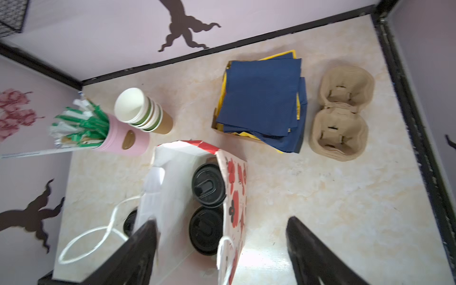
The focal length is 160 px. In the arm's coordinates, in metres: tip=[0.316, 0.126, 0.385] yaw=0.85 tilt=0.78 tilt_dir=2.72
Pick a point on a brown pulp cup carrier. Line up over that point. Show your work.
Brown pulp cup carrier: pixel (341, 113)
Going straight down, the gripper lands at: (257, 191)
Offset right in the image ~ 0.206 m
Offset up in the image ~ 0.165 m
Image right, in the arm's axes = (cos(yaw), sin(yaw)) = (cos(0.85), sin(0.85)) = (0.660, 0.751)
Image up, in the arm's axes = (-sin(yaw), cos(yaw)) = (-0.751, 0.660)
Move = offset right * image right + offset up * image up = 0.206 * (0.660, 0.751) + 0.165 * (-0.751, 0.660) = (0.012, 0.264) m
New position = tip + move = (0.316, 0.126) + (0.012, 0.264) = (0.328, 0.390) m
Length of the move = sqrt(0.012**2 + 0.264**2) = 0.264 m
Lined up before moving (within 0.02 m)? 0.264 >= 0.02, so no
